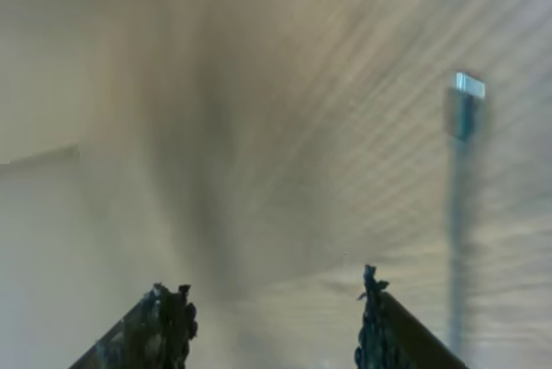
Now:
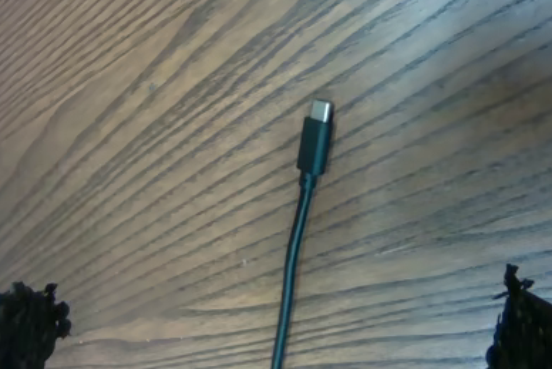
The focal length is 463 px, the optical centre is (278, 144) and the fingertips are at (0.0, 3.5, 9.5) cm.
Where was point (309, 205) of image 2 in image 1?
[463, 165]
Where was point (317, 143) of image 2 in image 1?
[459, 112]
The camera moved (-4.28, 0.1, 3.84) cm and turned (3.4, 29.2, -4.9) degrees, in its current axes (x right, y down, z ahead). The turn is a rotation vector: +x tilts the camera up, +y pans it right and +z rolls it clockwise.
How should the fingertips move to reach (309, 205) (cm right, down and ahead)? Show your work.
Same point in image 1: (463, 165)
Lens distortion: small
Without the rotation = (463, 165) rotated by (-3.4, -29.2, 4.9) degrees = (215, 196)
Parallax in x = 215 − 309 = -94 px
Pixels from centre = 215 − 278 = -63 px
Depth = (focal length × move right − pixels from centre × move ahead) / parallax = (463 × (-4.28) − (-63) × 3.84) / (-94) = (-1981.64 − (-241.92)) / (-94) = -1739.72 / (-94) = 18.5 cm
Right of the camera = (x − centre x) × depth / focal length = (309 − 278) × 18.5 / 463 = 1.2 cm
Down from the camera = (y − centre y) × depth / focal length = (205 − 144) × 18.5 / 463 = 2.4 cm
Offset = (right, down, depth) − fingertips = (1.2, 2.4, 18.5) − (0.0, 3.5, 9.5) = (1.2, -1.1, 9.0) cm
Between the fingers? no
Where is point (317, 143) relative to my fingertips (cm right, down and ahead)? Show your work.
Same point in image 1: (459, 112)
Lens distortion: small
Without the rotation = (459, 112) rotated by (-3.4, -29.2, 4.9) degrees = (215, 146)
Parallax in x = 215 − 317 = -102 px
Pixels from centre = 215 − 278 = -63 px
Depth = (focal length × move right − pixels from centre × move ahead) / parallax = (463 × (-4.28) − (-63) × 3.84) / (-102) = (-1981.64 − (-241.92)) / (-102) = -1739.72 / (-102) = 17.1 cm
Right of the camera = (x − centre x) × depth / focal length = (317 − 278) × 17.1 / 463 = 1.4 cm
Down from the camera = (y − centre y) × depth / focal length = (143 − 144) × 17.1 / 463 = 0.0 cm
Offset = (right, down, depth) − fingertips = (1.4, 0.0, 17.1) − (0.0, 3.5, 9.5) = (1.4, -3.5, 7.6) cm
Between the fingers? no
